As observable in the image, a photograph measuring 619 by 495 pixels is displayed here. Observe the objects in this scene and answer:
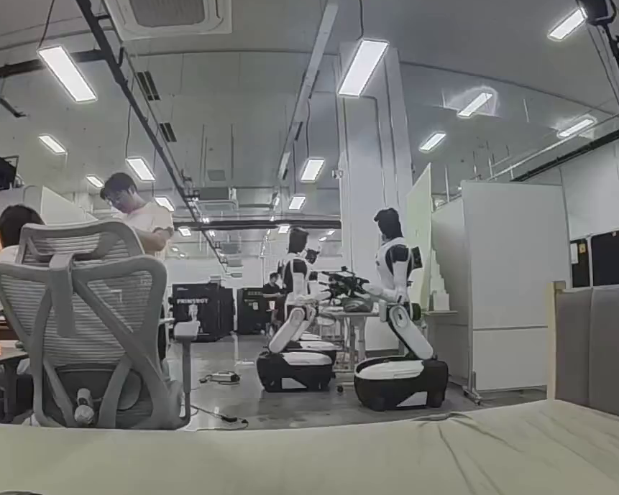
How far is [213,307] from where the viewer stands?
24.839 feet

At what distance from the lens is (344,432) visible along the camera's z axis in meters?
0.931

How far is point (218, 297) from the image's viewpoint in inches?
299.73

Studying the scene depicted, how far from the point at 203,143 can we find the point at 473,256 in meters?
6.546

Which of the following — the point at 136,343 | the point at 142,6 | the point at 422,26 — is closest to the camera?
the point at 136,343

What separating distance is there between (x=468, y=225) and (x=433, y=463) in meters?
2.668

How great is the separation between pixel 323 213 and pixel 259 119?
2.209 meters

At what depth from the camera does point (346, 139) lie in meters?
6.324

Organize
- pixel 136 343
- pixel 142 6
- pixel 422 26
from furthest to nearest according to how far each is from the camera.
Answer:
pixel 422 26, pixel 142 6, pixel 136 343

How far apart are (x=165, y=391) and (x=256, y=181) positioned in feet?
24.697

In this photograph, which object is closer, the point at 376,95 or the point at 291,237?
the point at 291,237

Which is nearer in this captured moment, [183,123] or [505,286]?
[505,286]

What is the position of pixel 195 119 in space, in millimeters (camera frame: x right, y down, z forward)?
(-2187, -2548, 7611)

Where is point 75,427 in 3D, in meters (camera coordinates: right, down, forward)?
(-0.655, 0.485, 0.939)

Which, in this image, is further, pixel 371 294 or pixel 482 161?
pixel 482 161

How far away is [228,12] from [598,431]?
361.0 centimetres

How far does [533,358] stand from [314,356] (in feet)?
6.361

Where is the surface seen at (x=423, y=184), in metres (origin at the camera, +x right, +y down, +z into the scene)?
(1.103, -0.622, 3.867)

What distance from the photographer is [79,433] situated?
85.7 centimetres

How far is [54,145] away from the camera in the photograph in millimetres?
6541

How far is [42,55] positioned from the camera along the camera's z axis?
10.757 feet

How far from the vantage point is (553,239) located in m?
3.059

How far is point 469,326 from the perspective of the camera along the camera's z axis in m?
3.033
